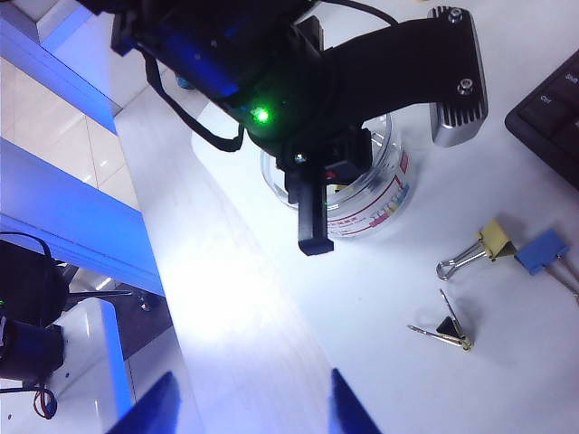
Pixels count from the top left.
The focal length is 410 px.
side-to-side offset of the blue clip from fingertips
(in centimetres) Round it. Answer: For the blue clip: 15 centimetres to the right.
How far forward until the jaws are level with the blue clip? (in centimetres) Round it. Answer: That'd be 14 centimetres.
